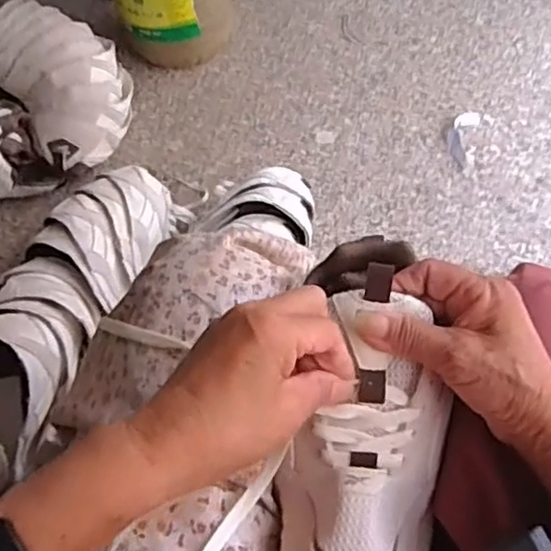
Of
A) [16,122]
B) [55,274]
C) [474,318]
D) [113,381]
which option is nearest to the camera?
[474,318]

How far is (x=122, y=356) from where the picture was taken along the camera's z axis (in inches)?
16.62

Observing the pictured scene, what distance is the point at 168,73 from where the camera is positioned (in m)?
1.18

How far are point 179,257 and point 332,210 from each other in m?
0.58

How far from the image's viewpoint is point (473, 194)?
0.99 metres

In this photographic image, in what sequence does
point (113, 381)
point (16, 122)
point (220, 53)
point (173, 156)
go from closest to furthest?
point (113, 381) < point (16, 122) < point (173, 156) < point (220, 53)

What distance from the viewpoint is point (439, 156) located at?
3.371 ft

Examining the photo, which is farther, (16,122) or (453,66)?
(453,66)

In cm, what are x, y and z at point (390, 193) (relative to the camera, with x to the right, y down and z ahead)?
(18.4, -13.1, 100.0)

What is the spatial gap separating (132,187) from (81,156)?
0.481ft

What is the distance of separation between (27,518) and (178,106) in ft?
3.09

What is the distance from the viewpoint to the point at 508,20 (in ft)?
3.89

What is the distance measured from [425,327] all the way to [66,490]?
0.637 feet

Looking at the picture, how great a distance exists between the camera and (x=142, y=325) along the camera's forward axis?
16.75 inches

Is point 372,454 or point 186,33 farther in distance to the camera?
point 186,33

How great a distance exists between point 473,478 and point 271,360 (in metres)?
0.15

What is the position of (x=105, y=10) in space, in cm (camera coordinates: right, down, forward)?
(-34.8, -54.6, 131.2)

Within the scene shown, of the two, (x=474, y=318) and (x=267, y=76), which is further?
(x=267, y=76)

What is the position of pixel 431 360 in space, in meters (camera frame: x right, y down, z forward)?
(0.087, 0.047, 0.356)

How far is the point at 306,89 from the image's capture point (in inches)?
44.44

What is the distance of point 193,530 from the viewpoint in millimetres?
375

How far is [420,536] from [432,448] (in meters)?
0.05

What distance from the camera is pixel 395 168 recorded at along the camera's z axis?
40.34 inches
